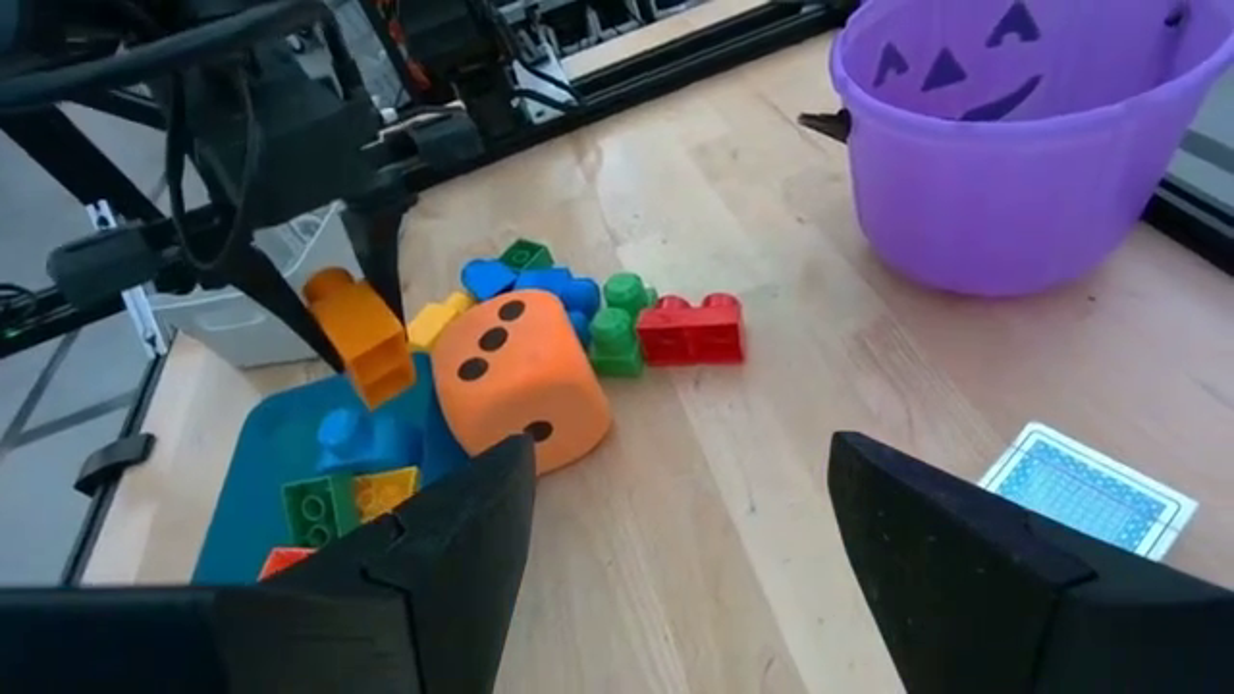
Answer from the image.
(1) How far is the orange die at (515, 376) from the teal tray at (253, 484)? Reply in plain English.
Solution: From the orange die at (515, 376) to the teal tray at (253, 484) it is 17.6 cm.
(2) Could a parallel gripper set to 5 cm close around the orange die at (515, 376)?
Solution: Nope.
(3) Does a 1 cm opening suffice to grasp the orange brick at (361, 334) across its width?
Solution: Nope.
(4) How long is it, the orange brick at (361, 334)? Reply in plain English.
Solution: The span of the orange brick at (361, 334) along its longest direction is 7.3 cm.
